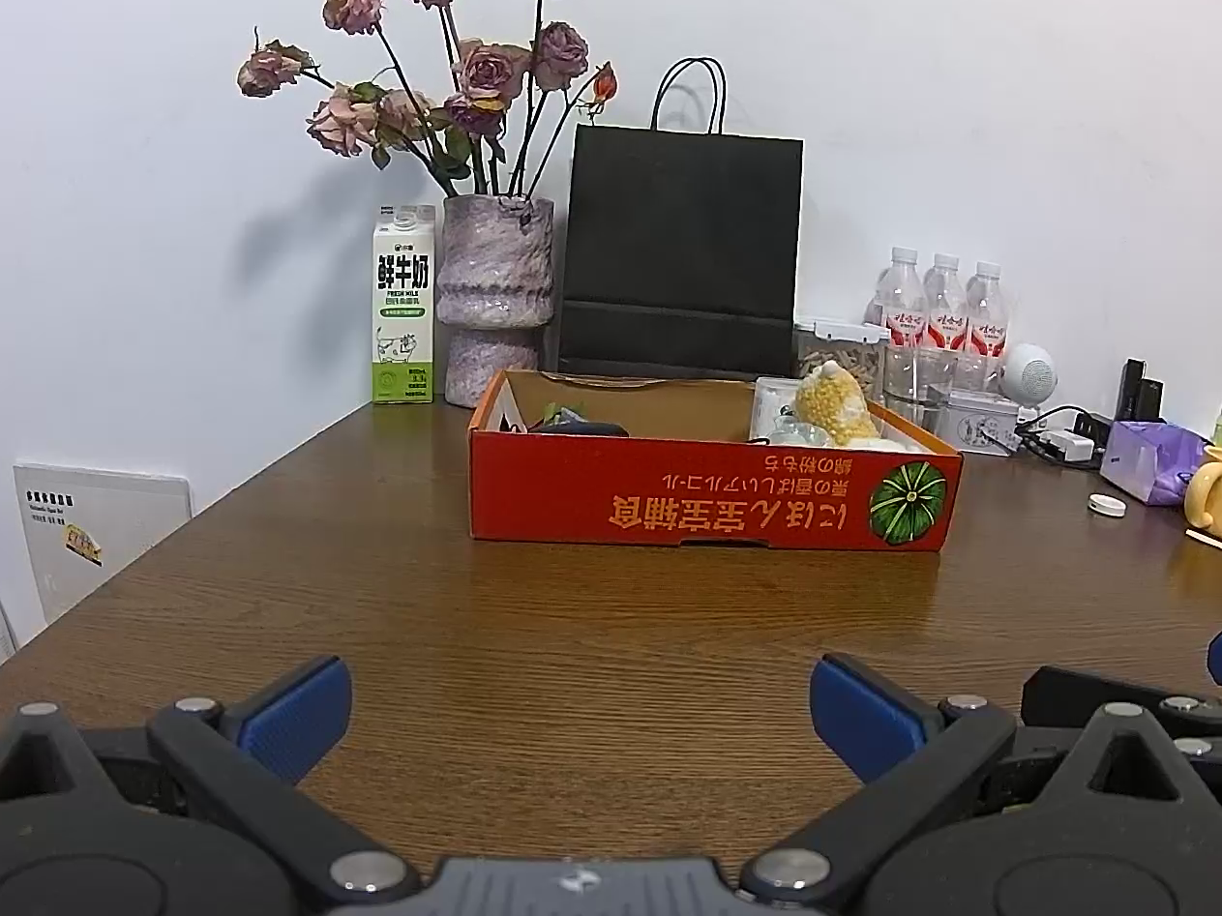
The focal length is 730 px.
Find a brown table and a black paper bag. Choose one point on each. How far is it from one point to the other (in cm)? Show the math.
Brown table: at (589, 609), depth ≈ 37.8 cm
Black paper bag: at (681, 251), depth ≈ 76.1 cm
Offset in the image plane ≈ 33.6 cm
Depth offset = 76.1 − 37.8 = 38.3 cm
Total distance = √(offset in the image plane² + depth offset²) = √(33.6² + 38.3²) = 50.9 cm
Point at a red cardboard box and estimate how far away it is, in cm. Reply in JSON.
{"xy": [715, 498], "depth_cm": 45.0}
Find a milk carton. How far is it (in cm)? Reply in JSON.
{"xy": [402, 305], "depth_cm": 80.8}
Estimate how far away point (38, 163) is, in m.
0.864
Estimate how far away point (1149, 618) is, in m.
0.369
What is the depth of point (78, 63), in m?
0.810
